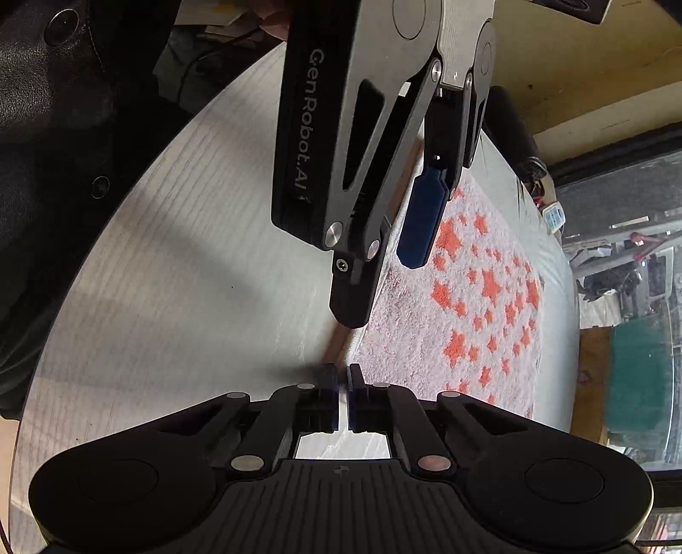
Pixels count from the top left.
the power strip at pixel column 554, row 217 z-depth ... 498 millimeters
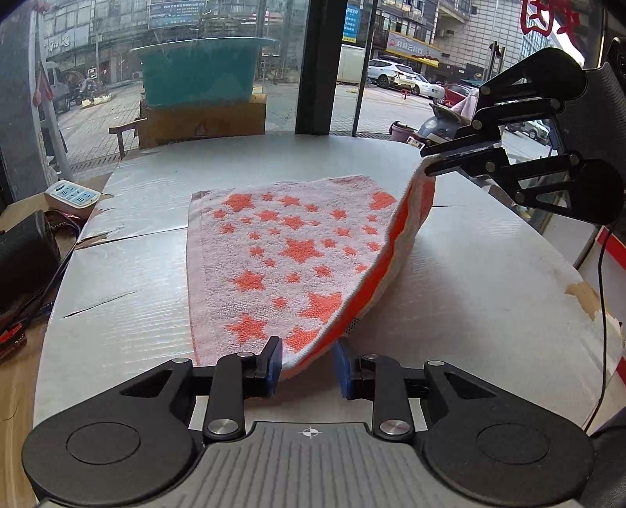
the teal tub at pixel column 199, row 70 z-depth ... 482 millimeters
